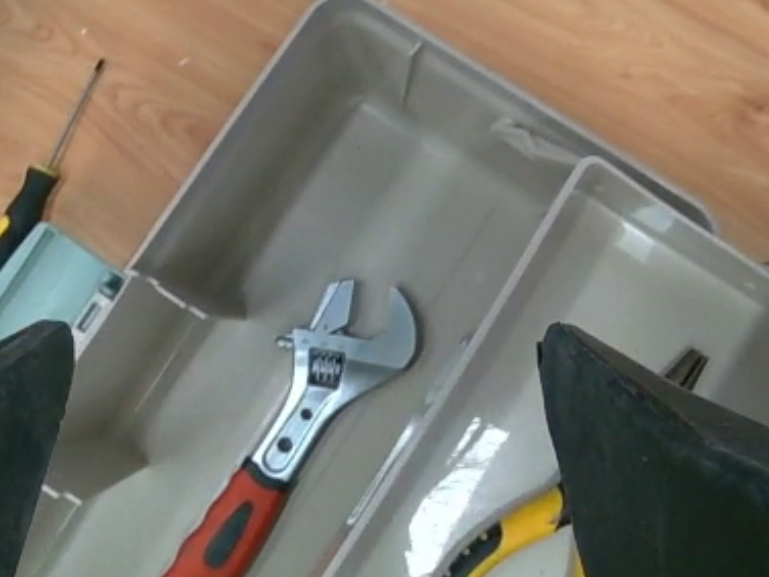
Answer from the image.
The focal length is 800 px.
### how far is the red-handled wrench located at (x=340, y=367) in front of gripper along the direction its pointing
15.1 cm

